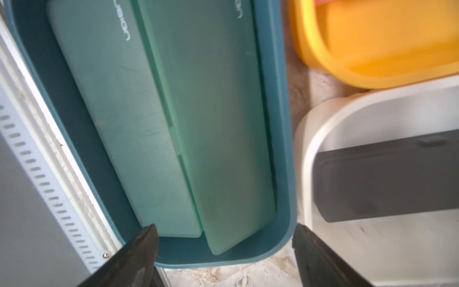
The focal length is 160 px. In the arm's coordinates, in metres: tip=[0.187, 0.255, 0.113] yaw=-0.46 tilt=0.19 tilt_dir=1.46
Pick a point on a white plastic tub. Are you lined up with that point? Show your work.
White plastic tub: at (400, 249)
Spot straight below the gripper: (230, 195)
Gap right in the picture: about 0.176 m
Gap up in the picture: about -0.068 m
Picture right, in the arm's axes = (cos(yaw), sin(yaw)) = (cos(-0.46), sin(-0.46)) = (0.896, -0.444)
Picture up, in the arm's axes = (-sin(yaw), cos(yaw)) = (0.444, 0.896)
Move = gap right * picture right + gap up * picture up = 0.176 * (0.896, -0.444) + (-0.068) * (0.444, 0.896) = (0.128, -0.139) m
New position = tip + move = (0.187, 0.255) + (0.128, -0.139) = (0.315, 0.116) m
Distance to move = sqrt(0.128^2 + (-0.139)^2) = 0.189 m
Lined up (within 0.02 m)? 0.189 >= 0.02, so no
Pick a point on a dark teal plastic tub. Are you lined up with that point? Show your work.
Dark teal plastic tub: at (182, 252)
Spot straight below the gripper: (230, 195)
Gap right in the picture: about -0.051 m
Gap up in the picture: about -0.078 m
Picture right, in the arm's axes = (cos(yaw), sin(yaw)) = (cos(-0.46), sin(-0.46)) = (0.896, -0.444)
Picture up, in the arm's axes = (-sin(yaw), cos(yaw)) = (0.444, 0.896)
Move = gap right * picture right + gap up * picture up = -0.051 * (0.896, -0.444) + (-0.078) * (0.444, 0.896) = (-0.080, -0.047) m
New position = tip + move = (0.187, 0.255) + (-0.080, -0.047) = (0.107, 0.208) m
Distance to move = sqrt((-0.080)^2 + (-0.047)^2) = 0.093 m
Lined up (within 0.02 m)? 0.093 >= 0.02, so no
